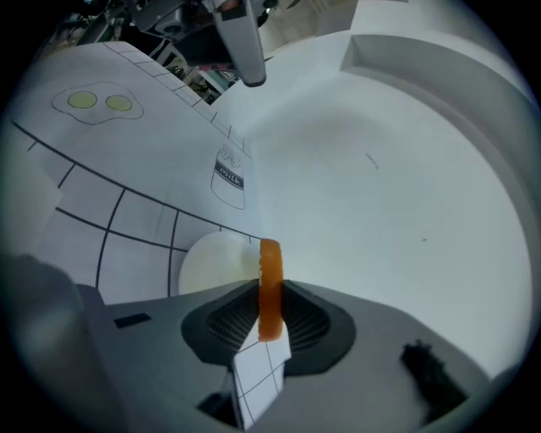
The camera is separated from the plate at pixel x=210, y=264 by 15 centimeters.
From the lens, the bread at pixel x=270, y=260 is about 11 centimeters away.
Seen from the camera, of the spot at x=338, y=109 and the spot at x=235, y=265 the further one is the spot at x=338, y=109.
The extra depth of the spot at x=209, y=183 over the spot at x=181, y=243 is 8 centimeters.
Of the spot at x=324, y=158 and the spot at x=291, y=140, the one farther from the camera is the spot at x=291, y=140.
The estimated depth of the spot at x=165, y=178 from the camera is 14 centimeters.
